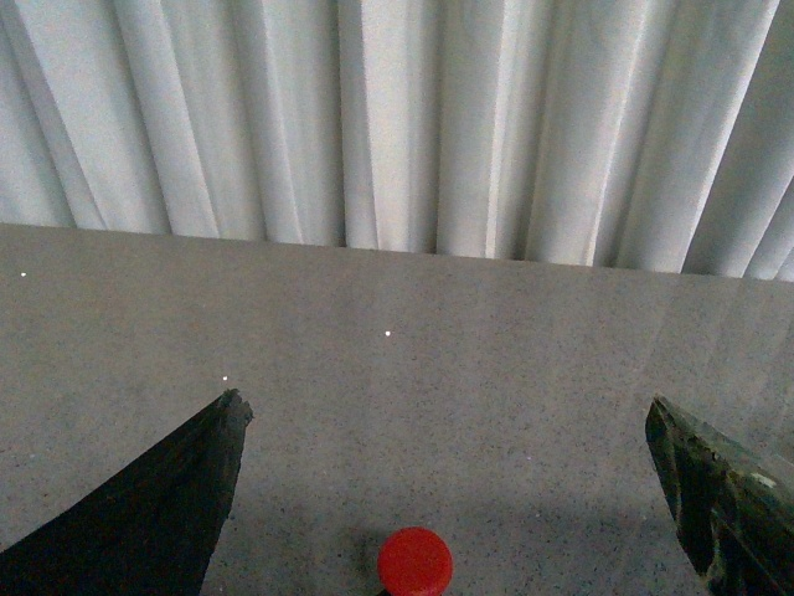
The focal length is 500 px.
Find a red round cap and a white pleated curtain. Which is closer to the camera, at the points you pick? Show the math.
Red round cap: at (414, 561), depth ~ 24.4 cm
White pleated curtain: at (397, 124), depth ~ 62.1 cm
Comparison: 24.4 < 62.1
Answer: red round cap
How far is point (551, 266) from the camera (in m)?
0.70
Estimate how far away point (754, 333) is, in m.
0.55
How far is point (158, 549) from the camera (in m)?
0.07
